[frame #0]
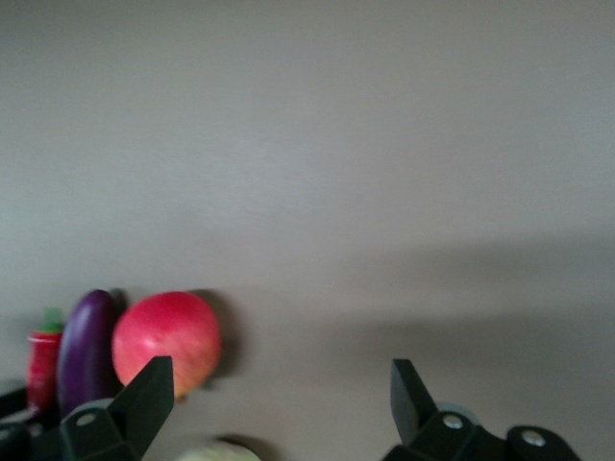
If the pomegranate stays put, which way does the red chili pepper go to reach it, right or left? right
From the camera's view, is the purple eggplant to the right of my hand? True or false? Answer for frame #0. false
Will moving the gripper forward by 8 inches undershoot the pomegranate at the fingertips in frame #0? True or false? false
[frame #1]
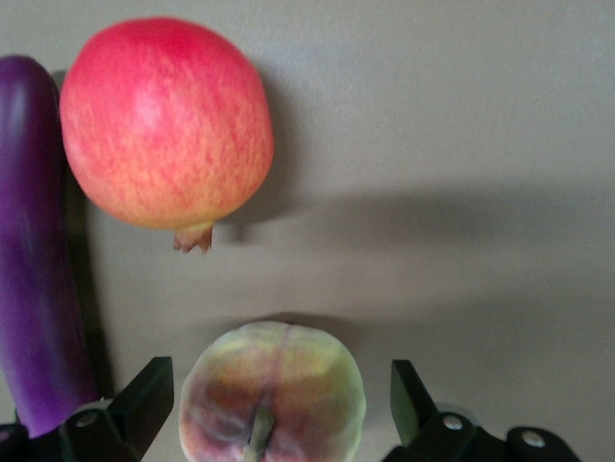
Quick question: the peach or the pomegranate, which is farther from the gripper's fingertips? the pomegranate
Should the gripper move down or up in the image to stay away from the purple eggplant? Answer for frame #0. up
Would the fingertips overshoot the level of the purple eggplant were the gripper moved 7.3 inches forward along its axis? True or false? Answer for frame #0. true
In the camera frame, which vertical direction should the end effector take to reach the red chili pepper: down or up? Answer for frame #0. down
